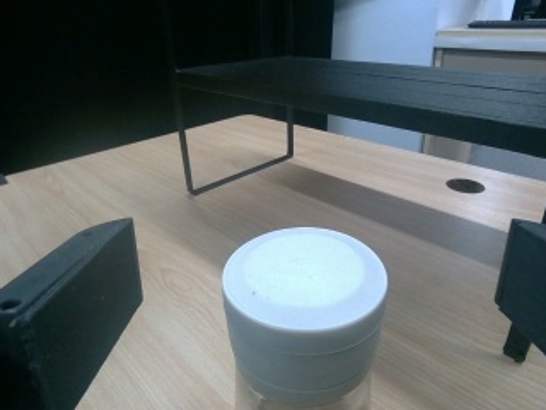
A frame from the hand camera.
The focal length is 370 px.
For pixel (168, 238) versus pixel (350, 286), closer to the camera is pixel (350, 286).
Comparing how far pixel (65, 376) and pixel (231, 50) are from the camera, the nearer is pixel (65, 376).
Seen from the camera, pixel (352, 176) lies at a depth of six hundred millimetres.
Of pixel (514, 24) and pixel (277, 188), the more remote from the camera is pixel (514, 24).
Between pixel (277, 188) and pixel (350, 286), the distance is four hundred fifty-two millimetres.
